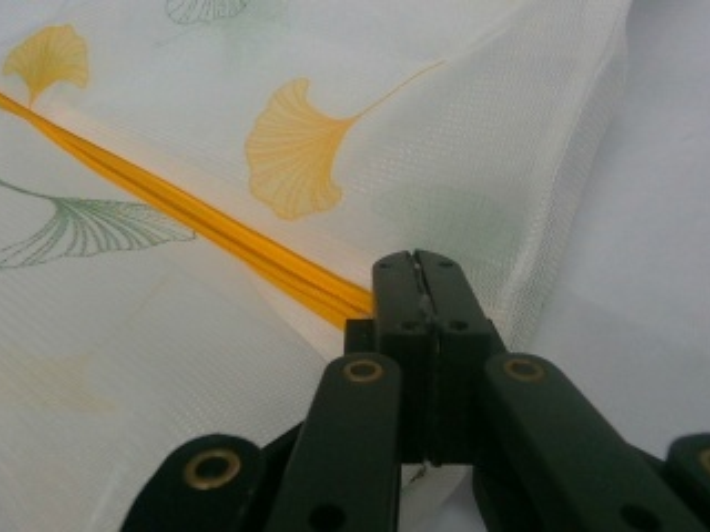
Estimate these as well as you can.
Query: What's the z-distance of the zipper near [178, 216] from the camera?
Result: Approximately 13.8cm
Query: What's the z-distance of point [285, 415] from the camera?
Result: Approximately 9.6cm
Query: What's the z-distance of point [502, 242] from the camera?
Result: Approximately 9.4cm
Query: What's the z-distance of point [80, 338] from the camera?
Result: Approximately 12.6cm
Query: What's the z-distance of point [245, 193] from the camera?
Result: Approximately 13.1cm
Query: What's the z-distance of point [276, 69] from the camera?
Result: Approximately 16.1cm
